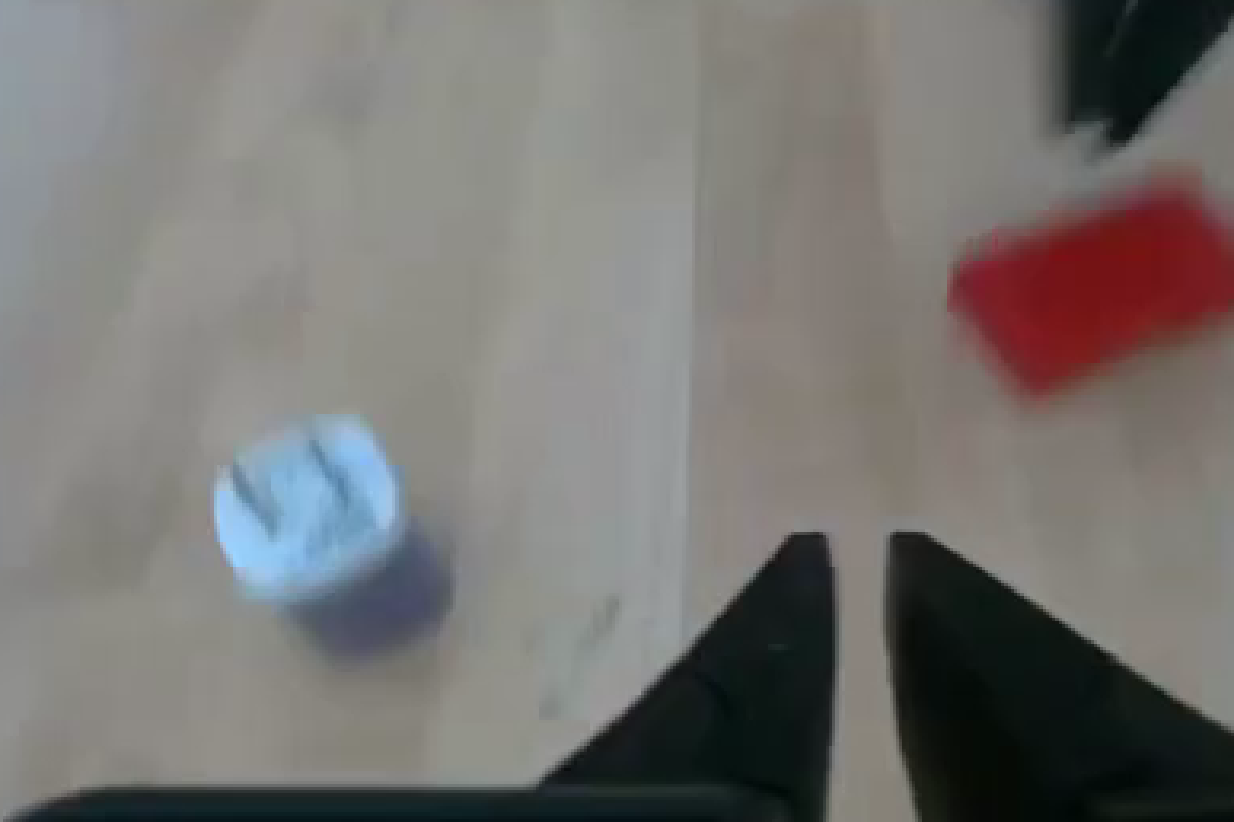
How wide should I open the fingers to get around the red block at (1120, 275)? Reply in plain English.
The real width of the red block at (1120, 275) is roughly 0.033 metres.
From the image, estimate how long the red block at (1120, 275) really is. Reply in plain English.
From one end to the other, the red block at (1120, 275) is roughly 0.058 metres.
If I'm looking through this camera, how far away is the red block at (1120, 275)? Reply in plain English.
From the viewpoint of this photo, the red block at (1120, 275) is 0.218 metres away.
